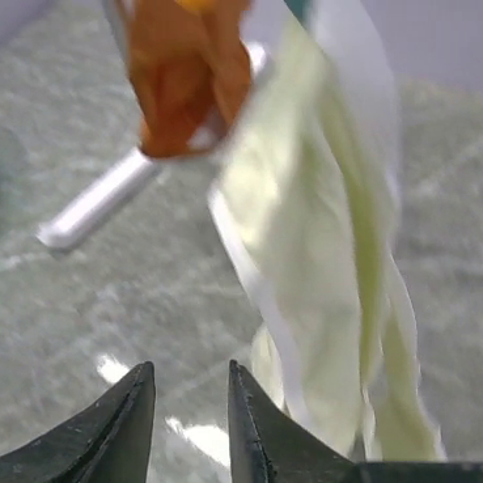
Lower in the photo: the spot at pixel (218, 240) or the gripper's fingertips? The gripper's fingertips.
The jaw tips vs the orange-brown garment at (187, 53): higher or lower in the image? Lower.
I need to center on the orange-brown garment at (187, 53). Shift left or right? Left.
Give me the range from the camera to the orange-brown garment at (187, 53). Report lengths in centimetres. 39.1 centimeters.
